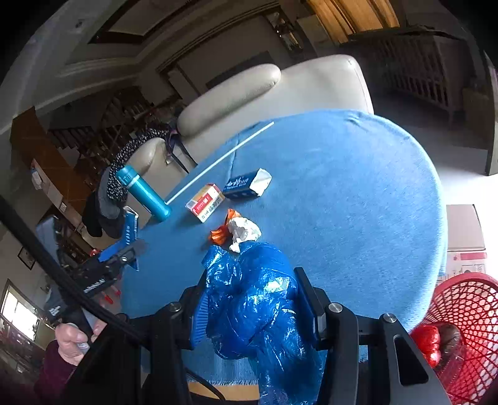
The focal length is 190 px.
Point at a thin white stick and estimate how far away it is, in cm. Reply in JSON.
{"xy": [272, 122], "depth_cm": 70.5}
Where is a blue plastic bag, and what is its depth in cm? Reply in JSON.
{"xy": [251, 290], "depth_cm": 8.4}
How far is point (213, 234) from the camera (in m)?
0.333
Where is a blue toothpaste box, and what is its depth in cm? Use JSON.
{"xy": [251, 184], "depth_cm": 36.9}
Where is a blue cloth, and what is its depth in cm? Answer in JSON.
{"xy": [351, 206], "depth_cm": 25.6}
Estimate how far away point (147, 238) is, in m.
0.580
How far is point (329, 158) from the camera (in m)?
0.362
